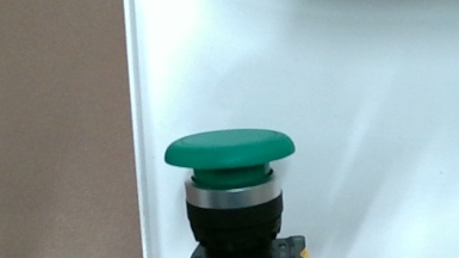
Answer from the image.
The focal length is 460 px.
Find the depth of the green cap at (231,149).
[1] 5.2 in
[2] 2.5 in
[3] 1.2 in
1
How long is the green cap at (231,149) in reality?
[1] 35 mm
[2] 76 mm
1
